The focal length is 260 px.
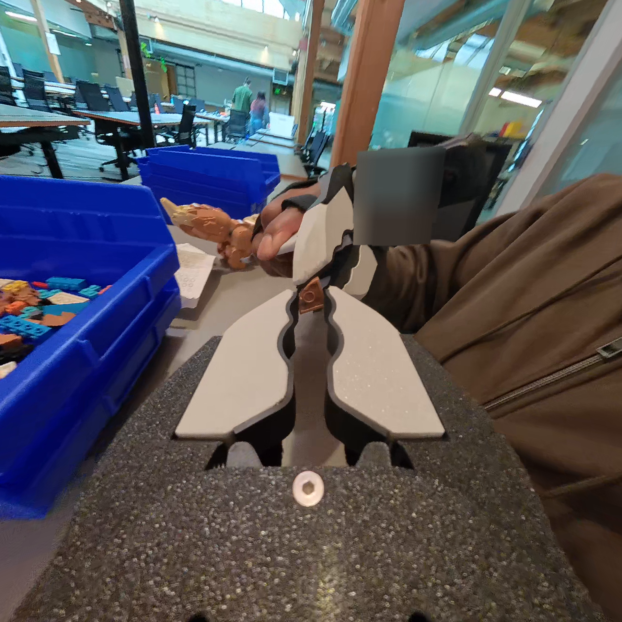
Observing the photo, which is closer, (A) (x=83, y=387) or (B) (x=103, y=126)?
(A) (x=83, y=387)

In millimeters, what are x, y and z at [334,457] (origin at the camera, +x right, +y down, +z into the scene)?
(20, 124, 220)

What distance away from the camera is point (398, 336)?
94 millimetres

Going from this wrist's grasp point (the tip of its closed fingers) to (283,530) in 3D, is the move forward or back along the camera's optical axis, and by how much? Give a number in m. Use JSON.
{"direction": "back", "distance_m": 0.100}

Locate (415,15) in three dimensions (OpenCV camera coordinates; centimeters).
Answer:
(145.1, -411.5, 363.7)

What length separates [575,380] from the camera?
0.206 meters

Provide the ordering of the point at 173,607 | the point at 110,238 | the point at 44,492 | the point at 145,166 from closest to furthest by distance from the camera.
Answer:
the point at 173,607 < the point at 44,492 < the point at 110,238 < the point at 145,166

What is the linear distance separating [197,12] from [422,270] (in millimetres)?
7538

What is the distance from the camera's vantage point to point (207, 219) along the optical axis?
14.67 inches

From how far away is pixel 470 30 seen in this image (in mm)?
2986

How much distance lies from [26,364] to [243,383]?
13.3 cm

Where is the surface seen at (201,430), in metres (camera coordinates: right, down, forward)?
(-0.027, 0.029, 0.064)

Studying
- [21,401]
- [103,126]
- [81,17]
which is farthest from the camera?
[81,17]

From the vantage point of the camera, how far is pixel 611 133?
144.2 cm

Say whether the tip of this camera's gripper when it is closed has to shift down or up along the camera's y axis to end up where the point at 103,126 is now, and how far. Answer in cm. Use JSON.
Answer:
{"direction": "up", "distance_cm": 229.7}

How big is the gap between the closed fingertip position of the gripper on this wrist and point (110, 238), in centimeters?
22.7

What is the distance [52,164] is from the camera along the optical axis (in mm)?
2299

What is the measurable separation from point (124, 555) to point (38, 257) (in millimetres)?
334

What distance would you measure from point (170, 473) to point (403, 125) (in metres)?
4.732

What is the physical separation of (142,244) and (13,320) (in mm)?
112

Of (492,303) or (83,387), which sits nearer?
(83,387)

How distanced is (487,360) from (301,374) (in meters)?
0.195

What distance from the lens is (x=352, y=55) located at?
1330 mm

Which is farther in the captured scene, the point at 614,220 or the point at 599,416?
the point at 614,220

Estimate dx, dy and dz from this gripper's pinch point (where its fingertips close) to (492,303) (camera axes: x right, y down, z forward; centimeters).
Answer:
(20.8, 0.1, 15.3)

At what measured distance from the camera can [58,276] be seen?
0.884 feet

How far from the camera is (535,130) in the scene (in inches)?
68.00
